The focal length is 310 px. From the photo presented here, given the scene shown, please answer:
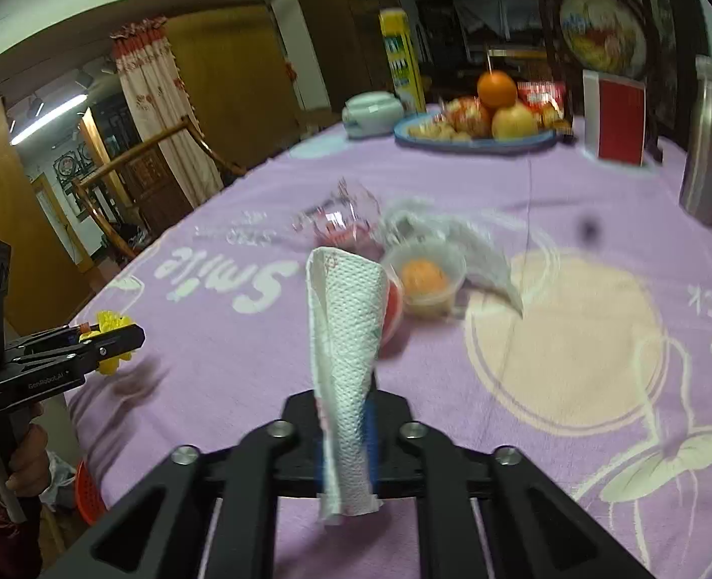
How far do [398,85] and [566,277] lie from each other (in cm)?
59.5

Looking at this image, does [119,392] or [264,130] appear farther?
[264,130]

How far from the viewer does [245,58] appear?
172.3 centimetres

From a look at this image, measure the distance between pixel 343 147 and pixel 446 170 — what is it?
27.3 cm

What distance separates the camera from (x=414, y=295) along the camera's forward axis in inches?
7.44

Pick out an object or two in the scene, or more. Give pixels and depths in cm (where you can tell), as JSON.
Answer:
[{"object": "red basket", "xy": [88, 493]}, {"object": "white paper napkin", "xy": [345, 352], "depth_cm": 9.8}]

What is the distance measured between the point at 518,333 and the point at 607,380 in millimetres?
67

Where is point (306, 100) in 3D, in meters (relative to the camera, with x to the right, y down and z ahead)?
(-0.417, -1.635, 2.300)

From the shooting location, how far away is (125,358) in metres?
0.184

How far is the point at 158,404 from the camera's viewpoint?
0.188m

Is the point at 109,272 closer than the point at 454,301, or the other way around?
the point at 454,301

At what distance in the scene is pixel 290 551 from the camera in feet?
0.343

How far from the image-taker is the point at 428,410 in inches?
6.00

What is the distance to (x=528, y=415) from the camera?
13.3cm

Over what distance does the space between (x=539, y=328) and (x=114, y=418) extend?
0.325 metres

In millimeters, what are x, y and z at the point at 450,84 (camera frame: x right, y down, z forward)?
(1087, -2327, 2843)

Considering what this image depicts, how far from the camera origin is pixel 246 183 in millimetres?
535

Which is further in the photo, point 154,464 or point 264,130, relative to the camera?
point 264,130
